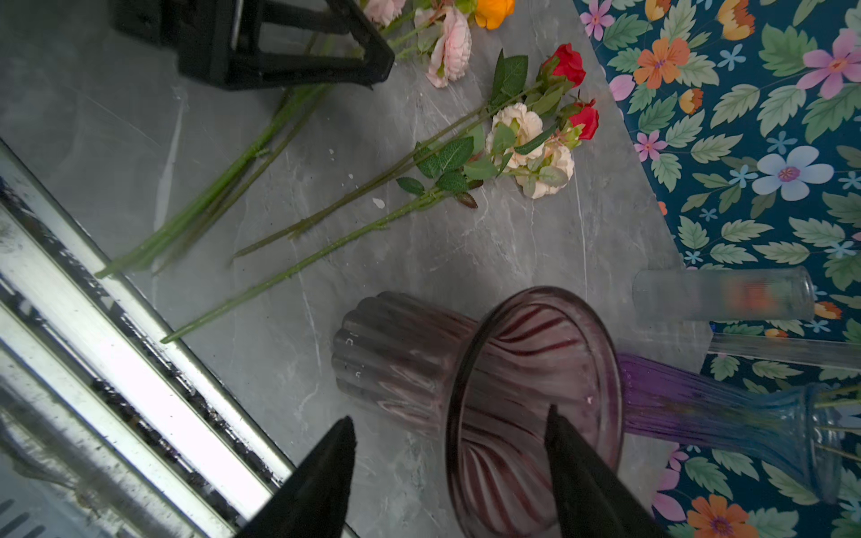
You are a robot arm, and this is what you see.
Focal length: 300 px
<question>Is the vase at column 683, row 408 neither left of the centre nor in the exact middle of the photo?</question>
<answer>yes</answer>
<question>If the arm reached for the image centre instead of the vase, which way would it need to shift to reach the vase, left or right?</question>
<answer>right</answer>
